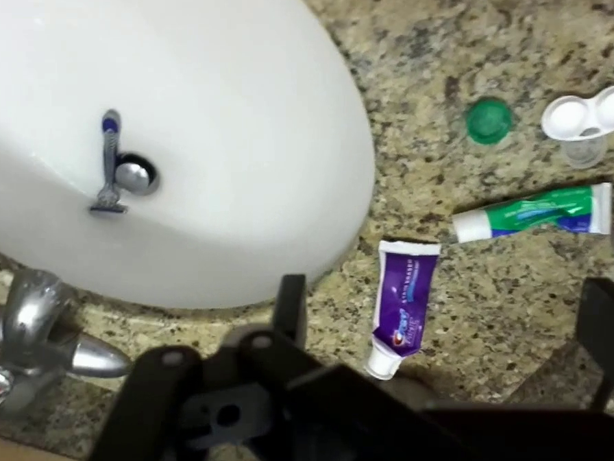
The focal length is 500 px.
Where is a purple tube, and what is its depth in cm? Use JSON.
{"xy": [408, 258], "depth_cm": 40.9}
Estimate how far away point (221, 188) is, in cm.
46.9
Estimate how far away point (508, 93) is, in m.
0.35
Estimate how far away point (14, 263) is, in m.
0.45
